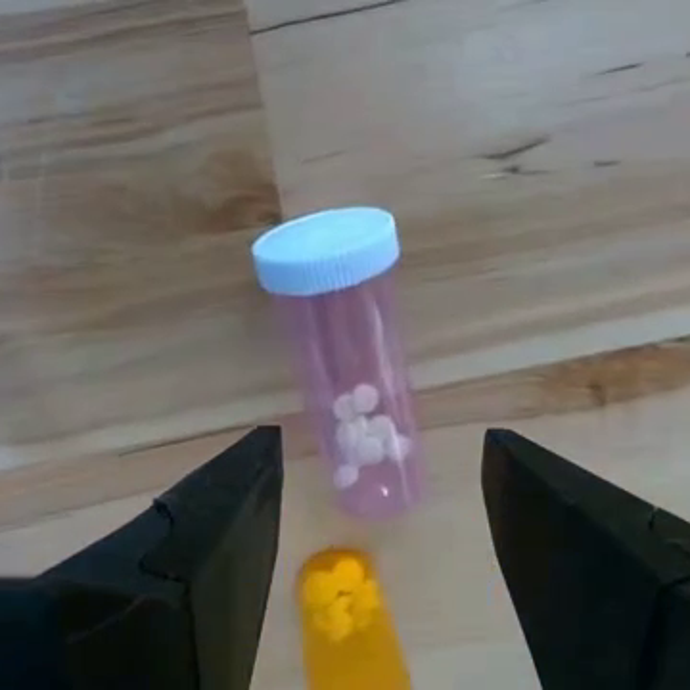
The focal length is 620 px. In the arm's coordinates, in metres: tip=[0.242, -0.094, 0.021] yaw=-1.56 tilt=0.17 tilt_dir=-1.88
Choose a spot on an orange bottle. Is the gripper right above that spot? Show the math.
Orange bottle: pixel (347, 618)
Going straight down, the gripper lands at: (363, 388)
Gap right in the picture: about -0.004 m
Gap up in the picture: about -0.059 m
Picture right, in the arm's axes = (cos(yaw), sin(yaw)) = (cos(-1.56), sin(-1.56)) = (0.011, -1.000)
Picture up, in the arm's axes = (-sin(yaw), cos(yaw)) = (1.000, 0.011)
Move = gap right * picture right + gap up * picture up = -0.004 * (0.011, -1.000) + (-0.059) * (1.000, 0.011) = (-0.059, 0.003) m
New position = tip + move = (0.242, -0.094) + (-0.059, 0.003) = (0.183, -0.091) m
Length of the move = sqrt((-0.059)^2 + 0.003^2) = 0.059 m
Lined up (within 0.02 m)? 0.059 >= 0.02, so no
